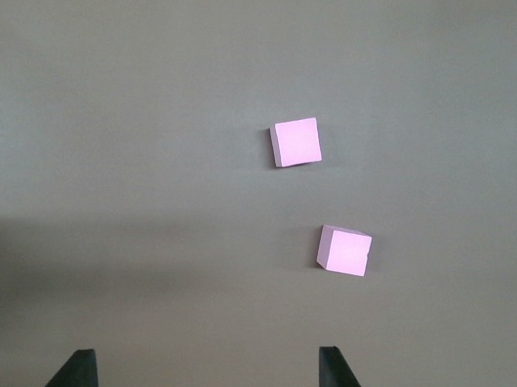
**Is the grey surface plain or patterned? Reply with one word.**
Plain

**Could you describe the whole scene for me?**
Two small pink blocks sit apart on a smooth grey surface, one higher up in the view and the other below it and a little to the right. Two dark tips, probably the gripper's fingers, poke in from the bottom edge. A soft shadow darkens the left side, and the rest of the surface is empty.

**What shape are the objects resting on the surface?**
They are shaped like cubes.

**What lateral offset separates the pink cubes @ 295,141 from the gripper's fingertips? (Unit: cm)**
10.3 centimeters to the right, approximately.

